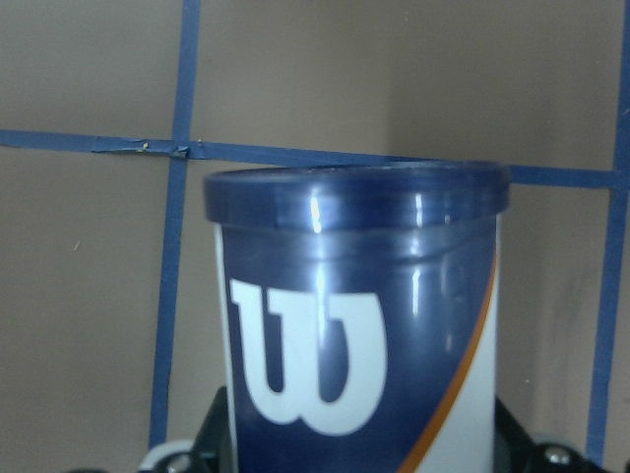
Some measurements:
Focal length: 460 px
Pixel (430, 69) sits 9.9 in from the camera.
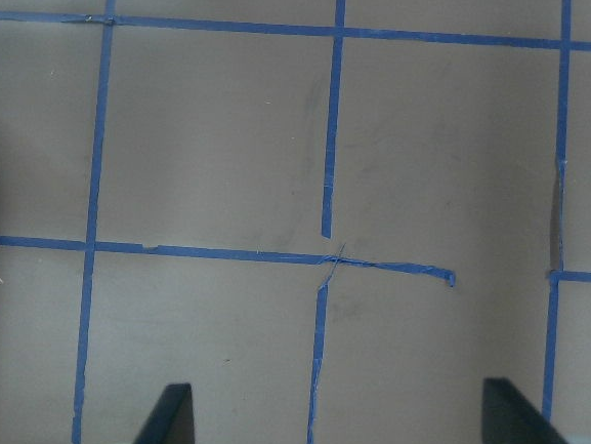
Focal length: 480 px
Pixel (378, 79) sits 19.4 in from the camera.
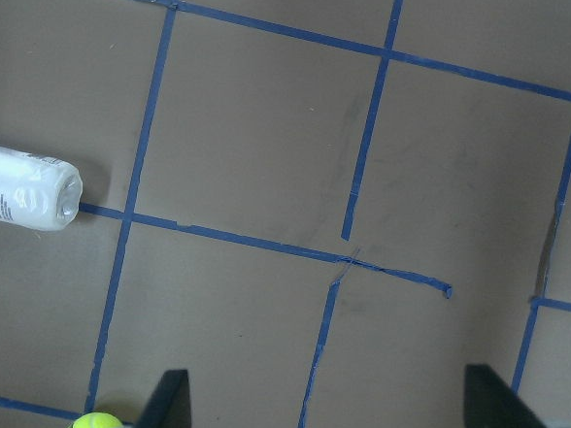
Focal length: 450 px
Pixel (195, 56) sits 19.6 in from the camera.
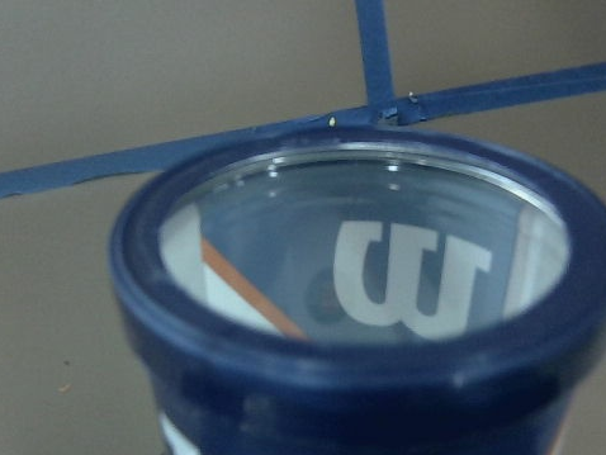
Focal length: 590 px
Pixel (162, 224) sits 8.3 in from the camera.
